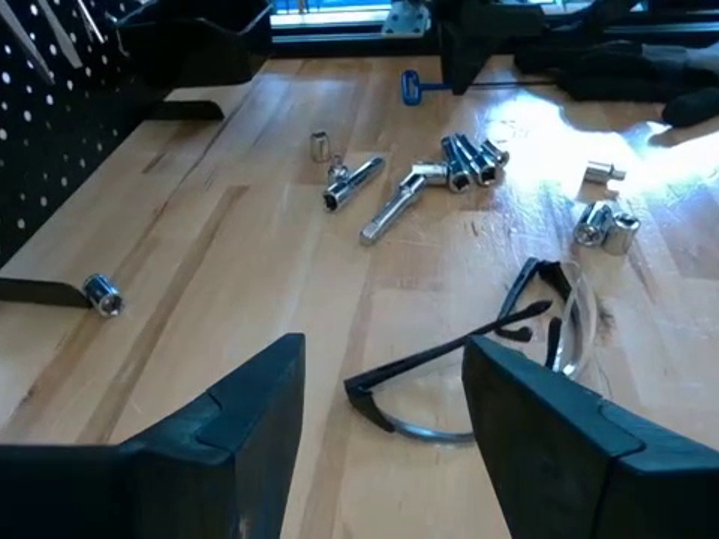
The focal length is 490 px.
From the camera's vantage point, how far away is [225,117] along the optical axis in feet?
1.582

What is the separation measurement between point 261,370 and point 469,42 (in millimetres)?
434

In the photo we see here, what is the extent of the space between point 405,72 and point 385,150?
0.499 feet

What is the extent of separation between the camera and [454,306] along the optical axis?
0.920 feet

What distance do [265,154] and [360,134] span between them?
0.286 feet

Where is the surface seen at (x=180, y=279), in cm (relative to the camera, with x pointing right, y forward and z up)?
(-11.6, 30.8, -0.6)

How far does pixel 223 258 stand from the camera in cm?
32.1

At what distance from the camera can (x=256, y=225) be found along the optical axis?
34.7 cm

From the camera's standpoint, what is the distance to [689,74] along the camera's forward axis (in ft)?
1.463

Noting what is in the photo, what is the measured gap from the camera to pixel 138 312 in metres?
0.287

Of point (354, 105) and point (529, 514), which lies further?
point (354, 105)

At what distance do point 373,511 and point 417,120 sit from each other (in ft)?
1.149

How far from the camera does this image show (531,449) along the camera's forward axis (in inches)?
2.98

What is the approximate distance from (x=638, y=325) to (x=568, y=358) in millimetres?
48

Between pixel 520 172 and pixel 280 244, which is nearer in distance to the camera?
pixel 280 244

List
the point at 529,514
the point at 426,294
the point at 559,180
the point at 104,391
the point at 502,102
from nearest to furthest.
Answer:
the point at 529,514, the point at 104,391, the point at 426,294, the point at 559,180, the point at 502,102

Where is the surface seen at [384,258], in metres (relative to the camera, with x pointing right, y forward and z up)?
(0.015, 0.314, 0.007)

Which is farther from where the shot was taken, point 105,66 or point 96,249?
point 105,66

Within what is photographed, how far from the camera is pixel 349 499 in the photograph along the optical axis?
201mm

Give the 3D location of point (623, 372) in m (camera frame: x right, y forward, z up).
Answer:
(0.129, 0.244, -0.050)

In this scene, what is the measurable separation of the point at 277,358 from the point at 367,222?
258 mm

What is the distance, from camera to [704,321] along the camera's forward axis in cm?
26.6

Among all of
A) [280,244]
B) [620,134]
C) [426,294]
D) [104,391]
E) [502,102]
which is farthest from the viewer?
[502,102]
